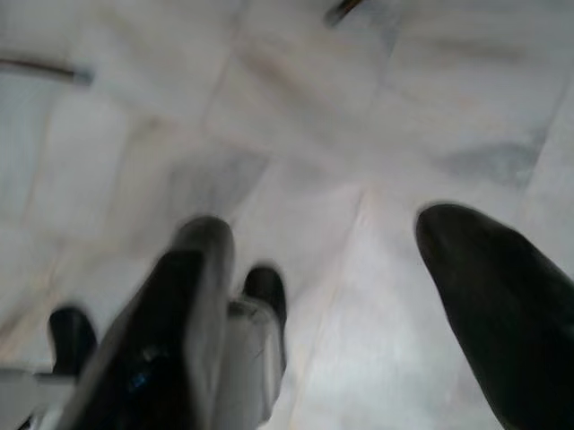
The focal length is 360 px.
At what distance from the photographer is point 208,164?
25.72 inches

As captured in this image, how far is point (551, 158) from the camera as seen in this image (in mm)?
669

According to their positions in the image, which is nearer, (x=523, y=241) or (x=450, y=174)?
(x=523, y=241)

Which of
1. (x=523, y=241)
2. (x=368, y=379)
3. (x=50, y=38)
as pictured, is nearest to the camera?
(x=523, y=241)

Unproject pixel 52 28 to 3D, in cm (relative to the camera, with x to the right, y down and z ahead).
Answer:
(-48.9, -37.5, 74.7)

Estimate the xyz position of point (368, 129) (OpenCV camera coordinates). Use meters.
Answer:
(0.147, -0.146, 0.664)

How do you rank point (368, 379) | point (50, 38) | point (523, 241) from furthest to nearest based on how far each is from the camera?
1. point (50, 38)
2. point (368, 379)
3. point (523, 241)

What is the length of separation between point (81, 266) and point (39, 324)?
12.0 cm

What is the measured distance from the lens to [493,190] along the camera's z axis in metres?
0.660

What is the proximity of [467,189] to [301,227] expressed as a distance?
12.25 inches

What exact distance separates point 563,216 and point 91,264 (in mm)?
853

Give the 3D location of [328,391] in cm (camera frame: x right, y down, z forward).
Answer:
(7.0, 31.7, 62.2)

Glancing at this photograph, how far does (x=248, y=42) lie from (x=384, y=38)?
0.257 metres

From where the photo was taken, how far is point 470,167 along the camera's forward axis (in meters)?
0.664

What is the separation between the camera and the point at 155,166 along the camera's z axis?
0.653 m

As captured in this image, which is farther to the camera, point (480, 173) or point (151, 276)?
point (480, 173)

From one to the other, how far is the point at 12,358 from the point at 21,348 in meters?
0.023

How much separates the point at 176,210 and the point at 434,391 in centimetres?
55.2

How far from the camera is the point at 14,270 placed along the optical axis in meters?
0.632

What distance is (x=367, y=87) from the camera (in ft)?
2.204

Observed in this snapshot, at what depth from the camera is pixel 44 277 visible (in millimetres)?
631

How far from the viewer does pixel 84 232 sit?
2.100 ft

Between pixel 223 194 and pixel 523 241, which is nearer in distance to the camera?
pixel 523 241
